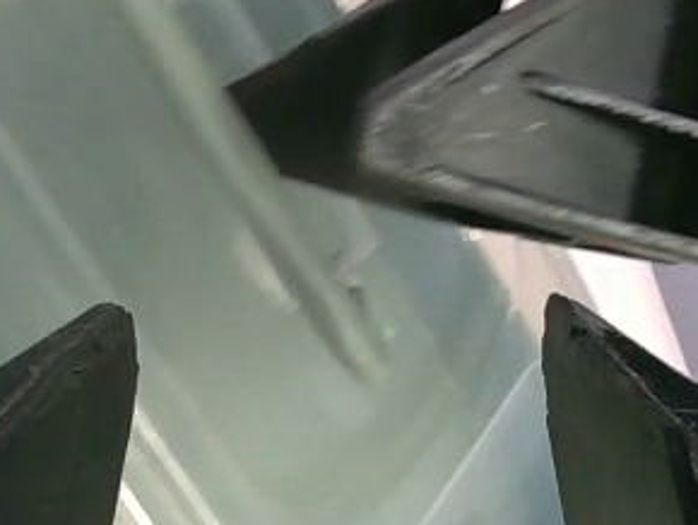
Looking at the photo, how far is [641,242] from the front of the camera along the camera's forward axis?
0.590ft

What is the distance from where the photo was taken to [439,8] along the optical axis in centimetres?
22.8

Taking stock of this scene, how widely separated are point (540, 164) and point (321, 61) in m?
0.063

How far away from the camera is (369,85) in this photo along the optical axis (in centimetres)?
21.8

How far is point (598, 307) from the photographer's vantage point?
2.319ft

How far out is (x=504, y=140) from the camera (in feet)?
0.541

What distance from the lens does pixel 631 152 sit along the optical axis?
18.2 cm

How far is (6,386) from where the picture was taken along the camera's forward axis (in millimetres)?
107

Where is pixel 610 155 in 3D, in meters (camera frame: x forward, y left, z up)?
(0.179, -0.050, 0.021)

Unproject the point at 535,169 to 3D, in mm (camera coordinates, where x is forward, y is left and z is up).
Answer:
(170, -34, 17)

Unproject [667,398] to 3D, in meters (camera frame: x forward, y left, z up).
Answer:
(0.102, -0.034, -0.014)

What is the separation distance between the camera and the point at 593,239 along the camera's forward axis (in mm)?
178

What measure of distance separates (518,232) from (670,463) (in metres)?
0.088

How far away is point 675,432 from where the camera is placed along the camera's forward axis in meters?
0.093
